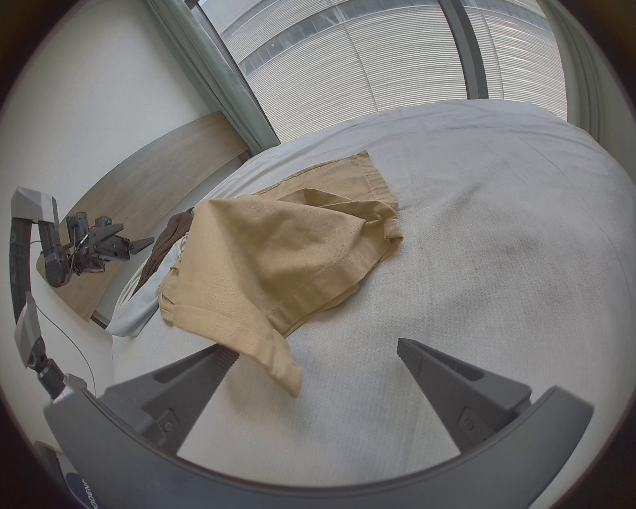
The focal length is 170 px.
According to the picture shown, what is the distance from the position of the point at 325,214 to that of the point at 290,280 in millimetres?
61

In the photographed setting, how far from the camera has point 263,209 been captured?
0.14m

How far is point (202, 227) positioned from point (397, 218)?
0.531ft

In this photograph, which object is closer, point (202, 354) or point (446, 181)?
point (202, 354)

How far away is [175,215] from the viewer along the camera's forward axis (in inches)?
19.30

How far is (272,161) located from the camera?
0.65 meters

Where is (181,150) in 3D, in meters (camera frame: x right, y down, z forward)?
(-0.840, -0.645, 0.777)

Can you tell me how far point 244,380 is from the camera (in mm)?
118

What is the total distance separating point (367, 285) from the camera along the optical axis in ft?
0.43

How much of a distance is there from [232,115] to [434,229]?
1.46m

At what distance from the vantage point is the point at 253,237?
14.3 centimetres

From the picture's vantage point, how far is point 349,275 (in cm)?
12.6

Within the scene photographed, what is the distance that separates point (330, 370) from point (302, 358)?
0.02 m

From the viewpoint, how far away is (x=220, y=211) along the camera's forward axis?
0.458 feet

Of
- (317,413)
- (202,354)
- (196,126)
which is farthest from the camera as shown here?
(196,126)

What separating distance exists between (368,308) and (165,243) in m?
0.57

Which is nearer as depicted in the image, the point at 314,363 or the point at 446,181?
the point at 314,363

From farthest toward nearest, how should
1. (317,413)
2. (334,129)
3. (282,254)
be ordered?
1. (334,129)
2. (282,254)
3. (317,413)

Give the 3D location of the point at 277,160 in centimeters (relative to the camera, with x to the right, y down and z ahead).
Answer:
(-16.4, -38.4, 63.5)

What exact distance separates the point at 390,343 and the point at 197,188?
48.71 inches

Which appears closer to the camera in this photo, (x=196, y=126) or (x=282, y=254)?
(x=282, y=254)

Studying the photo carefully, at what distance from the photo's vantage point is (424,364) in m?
0.06

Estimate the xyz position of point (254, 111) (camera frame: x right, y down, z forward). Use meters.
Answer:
(-0.435, -0.997, 0.933)
